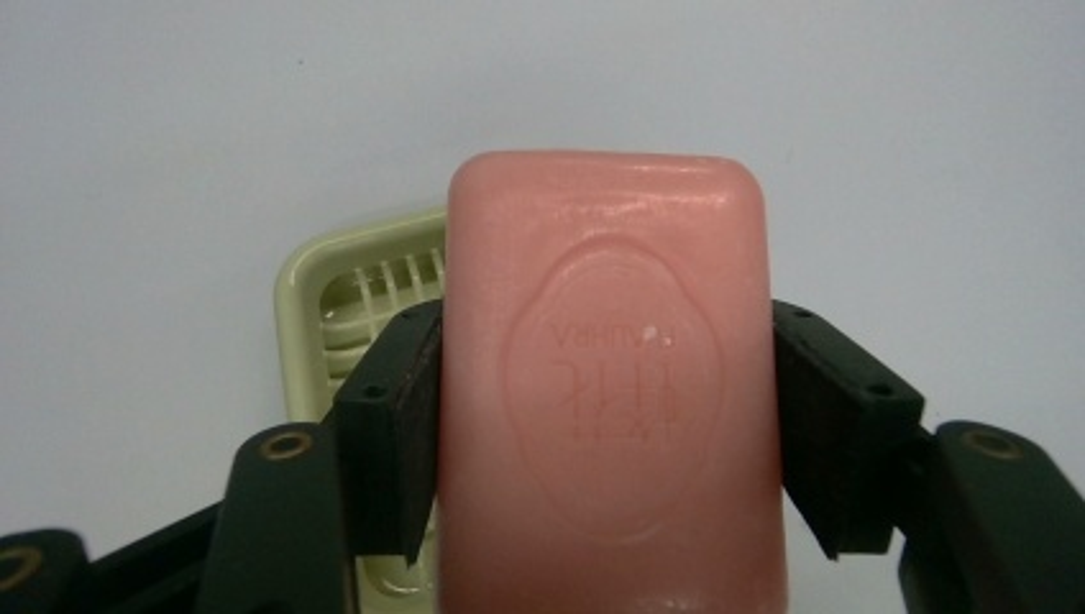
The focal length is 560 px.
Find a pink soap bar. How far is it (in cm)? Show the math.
Location: (607, 484)
Opposite edges: (443, 382), (774, 382)
Size in the image = 774 - 443 = 331 px
Physical size: about 4.9 cm
Distance from the camera = focal length * physical size / size in the image = 560 * 4.9 / 331 = 8.3 cm
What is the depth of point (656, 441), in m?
0.078
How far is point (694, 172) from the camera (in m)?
0.085
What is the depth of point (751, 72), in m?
0.244
